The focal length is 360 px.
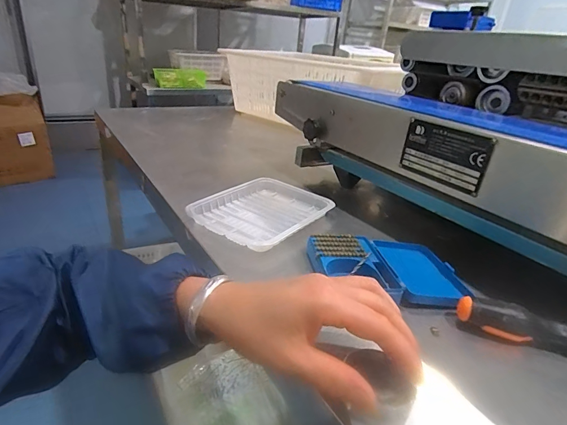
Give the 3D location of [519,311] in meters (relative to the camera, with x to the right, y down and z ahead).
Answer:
(0.203, 0.085, 0.326)

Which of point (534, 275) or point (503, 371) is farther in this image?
point (534, 275)

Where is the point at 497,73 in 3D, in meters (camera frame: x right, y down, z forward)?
(0.320, -0.209, 0.566)

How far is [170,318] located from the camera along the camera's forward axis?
268mm

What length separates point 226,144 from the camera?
33.20 inches

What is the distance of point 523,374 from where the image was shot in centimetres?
29.9

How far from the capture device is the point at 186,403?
2.739 feet

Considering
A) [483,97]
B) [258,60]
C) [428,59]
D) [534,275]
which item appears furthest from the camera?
[258,60]

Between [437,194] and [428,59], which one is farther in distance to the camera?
[428,59]

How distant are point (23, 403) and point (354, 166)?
995mm

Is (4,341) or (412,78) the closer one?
(4,341)

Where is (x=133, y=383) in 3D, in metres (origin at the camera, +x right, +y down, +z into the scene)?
(-0.400, 0.453, 0.933)

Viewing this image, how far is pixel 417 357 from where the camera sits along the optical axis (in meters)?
0.246

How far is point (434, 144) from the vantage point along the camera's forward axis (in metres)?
0.452

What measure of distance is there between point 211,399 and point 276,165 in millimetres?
551

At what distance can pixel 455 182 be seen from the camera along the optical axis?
0.440 metres

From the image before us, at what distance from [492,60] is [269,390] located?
2.499 feet

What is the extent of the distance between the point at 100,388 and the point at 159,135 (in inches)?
26.95

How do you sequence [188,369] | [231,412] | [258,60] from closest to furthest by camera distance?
[231,412] < [188,369] < [258,60]

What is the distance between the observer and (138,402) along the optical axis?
924 millimetres

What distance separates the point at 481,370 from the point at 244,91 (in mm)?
1049

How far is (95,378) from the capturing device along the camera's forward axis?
3.052 ft

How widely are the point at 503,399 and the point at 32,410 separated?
106.9 centimetres
